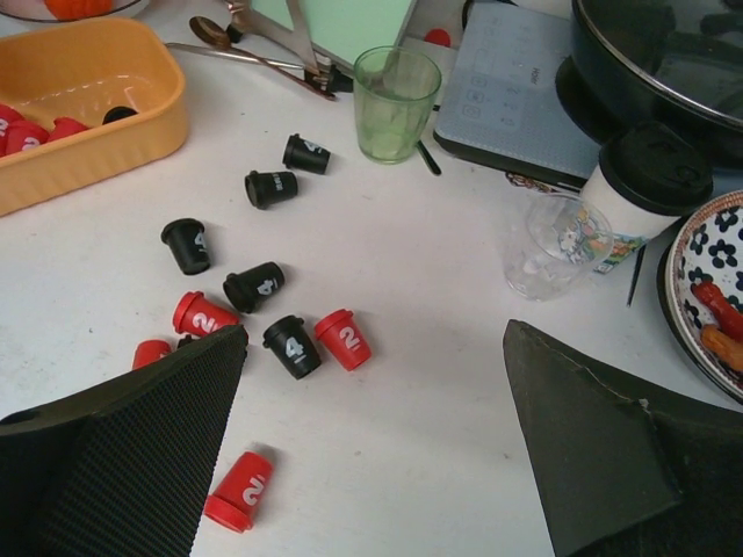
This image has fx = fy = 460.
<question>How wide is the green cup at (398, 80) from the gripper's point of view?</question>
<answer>7.3 centimeters</answer>
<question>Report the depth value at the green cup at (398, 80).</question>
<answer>46.3 centimeters</answer>
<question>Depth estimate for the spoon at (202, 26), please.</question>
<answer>54.3 centimeters</answer>
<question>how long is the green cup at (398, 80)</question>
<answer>10.8 centimeters</answer>
